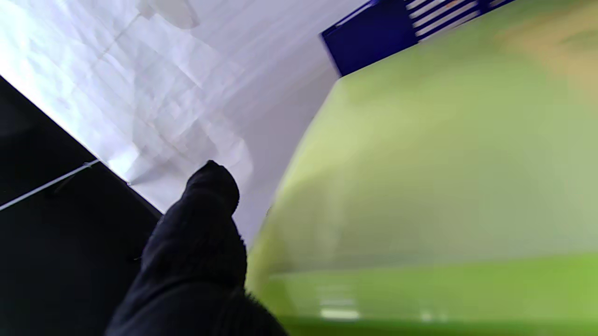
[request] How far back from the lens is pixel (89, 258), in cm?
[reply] Approx. 237.0 cm.
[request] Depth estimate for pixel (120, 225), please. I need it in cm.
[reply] Approx. 253.3 cm.
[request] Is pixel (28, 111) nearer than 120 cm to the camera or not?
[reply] No.
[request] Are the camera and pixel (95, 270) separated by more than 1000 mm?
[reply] Yes.
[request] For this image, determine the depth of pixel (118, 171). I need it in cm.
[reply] Approx. 77.2 cm.
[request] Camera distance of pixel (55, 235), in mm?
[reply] Approx. 2143 mm.
